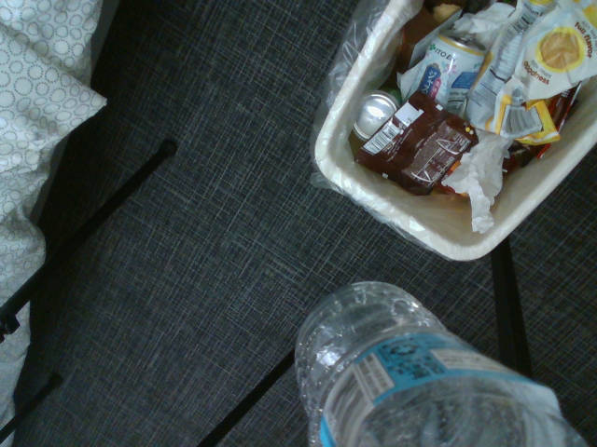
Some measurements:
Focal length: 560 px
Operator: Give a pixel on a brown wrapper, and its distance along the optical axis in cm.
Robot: (420,144), 58.8cm
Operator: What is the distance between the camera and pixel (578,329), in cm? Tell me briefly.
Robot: 98.5cm from the camera.
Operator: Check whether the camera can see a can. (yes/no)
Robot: yes
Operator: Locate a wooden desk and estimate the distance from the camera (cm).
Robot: I can't see the wooden desk here.
